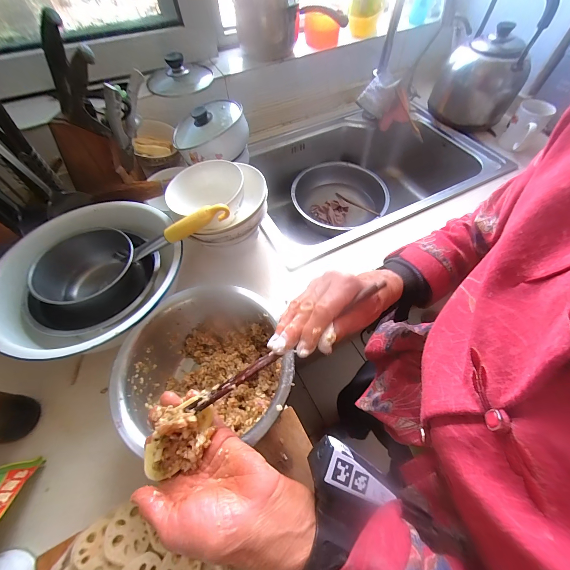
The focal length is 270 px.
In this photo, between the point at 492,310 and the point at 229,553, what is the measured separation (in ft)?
0.779

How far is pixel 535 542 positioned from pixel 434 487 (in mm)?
189

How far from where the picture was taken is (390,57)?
780 millimetres

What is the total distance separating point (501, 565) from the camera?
0.541 feet

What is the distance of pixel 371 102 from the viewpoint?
2.399 feet

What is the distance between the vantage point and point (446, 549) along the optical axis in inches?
10.61

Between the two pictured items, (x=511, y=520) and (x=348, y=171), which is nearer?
(x=511, y=520)

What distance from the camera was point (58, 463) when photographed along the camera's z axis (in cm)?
39.3

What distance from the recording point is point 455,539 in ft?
0.882

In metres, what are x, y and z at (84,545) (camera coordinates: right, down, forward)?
(-0.238, 0.310, 0.315)

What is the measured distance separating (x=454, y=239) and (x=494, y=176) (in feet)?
1.725

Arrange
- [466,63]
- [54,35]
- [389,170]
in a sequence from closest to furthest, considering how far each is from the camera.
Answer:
[54,35] → [466,63] → [389,170]

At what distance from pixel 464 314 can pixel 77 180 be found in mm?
752

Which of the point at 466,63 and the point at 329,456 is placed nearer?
the point at 329,456

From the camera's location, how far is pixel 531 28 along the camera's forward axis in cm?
62.9

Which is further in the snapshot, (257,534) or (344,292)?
(344,292)

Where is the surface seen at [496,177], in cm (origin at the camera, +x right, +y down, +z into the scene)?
(53.9, -27.5, 67.7)

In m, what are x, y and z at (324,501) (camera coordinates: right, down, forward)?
(0.030, 0.165, 0.202)

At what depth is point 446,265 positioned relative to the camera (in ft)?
1.038

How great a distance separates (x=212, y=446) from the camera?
0.764ft

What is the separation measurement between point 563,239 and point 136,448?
0.420m

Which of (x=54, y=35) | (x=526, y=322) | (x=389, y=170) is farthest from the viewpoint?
(x=389, y=170)

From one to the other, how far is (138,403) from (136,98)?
0.640 metres
